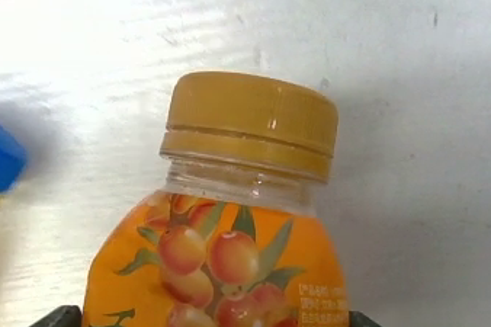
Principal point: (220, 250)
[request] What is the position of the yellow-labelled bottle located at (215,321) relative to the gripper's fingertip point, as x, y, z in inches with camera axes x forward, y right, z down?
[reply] -1.4, 0.1, -0.2
